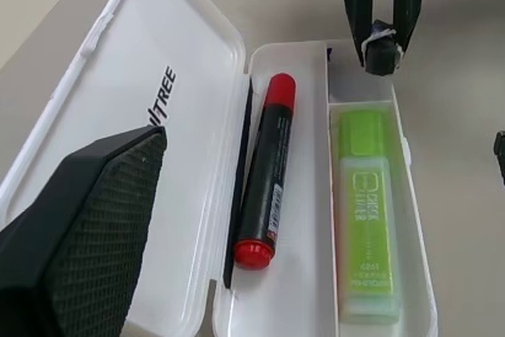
1. Please work out how wide the red marker is.
1.6 cm
2. Let me know the depth of the red marker.
20.7 cm
